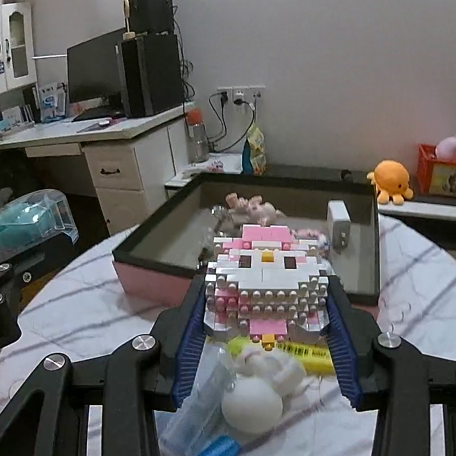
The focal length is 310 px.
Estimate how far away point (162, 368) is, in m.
0.07
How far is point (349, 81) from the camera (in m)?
1.25
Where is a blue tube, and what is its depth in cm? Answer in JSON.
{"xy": [223, 450], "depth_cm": 16.1}
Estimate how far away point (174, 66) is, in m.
1.33
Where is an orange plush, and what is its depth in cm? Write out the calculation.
Location: (391, 177)
Endpoints: (381, 161), (400, 204)
Size in pixels = √((400 - 381)² + (204 - 161)²) = 47 px
Real size ≈ 17.8 cm
Depth = focal length · real size / size in pixels = 310 · 17.8 / 47 = 117.4 cm
